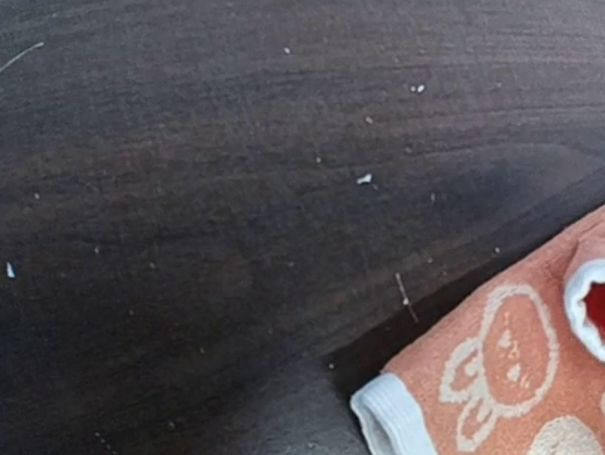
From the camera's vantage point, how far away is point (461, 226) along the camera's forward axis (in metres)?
0.182

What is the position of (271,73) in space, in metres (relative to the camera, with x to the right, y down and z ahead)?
(-0.012, -0.055, 0.174)

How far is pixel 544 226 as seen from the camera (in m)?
0.195

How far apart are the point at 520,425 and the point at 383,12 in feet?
0.568

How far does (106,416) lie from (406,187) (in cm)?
12.7

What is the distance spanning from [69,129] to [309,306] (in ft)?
0.320

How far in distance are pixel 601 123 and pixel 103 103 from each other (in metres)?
0.228

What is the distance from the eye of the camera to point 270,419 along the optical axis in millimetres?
148

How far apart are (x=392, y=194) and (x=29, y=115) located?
129 millimetres

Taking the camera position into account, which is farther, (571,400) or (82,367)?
(571,400)

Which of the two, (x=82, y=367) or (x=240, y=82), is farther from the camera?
(x=240, y=82)

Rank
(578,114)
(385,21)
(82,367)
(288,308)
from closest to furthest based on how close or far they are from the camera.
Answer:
(82,367)
(288,308)
(385,21)
(578,114)

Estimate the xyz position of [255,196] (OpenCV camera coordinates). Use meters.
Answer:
(-0.015, -0.010, 0.163)

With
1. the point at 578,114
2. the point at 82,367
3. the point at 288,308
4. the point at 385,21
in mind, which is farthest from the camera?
the point at 578,114

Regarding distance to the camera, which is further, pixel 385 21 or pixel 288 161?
pixel 385 21

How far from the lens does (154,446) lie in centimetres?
13.7

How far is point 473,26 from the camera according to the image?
0.208 m

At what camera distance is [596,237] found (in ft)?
0.604

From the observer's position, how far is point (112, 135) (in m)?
0.154

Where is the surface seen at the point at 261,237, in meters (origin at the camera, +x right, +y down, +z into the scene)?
(-0.013, 0.003, 0.160)

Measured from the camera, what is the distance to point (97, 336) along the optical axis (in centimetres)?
14.0

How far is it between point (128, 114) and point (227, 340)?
79 millimetres

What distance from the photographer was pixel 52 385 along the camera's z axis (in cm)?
13.3
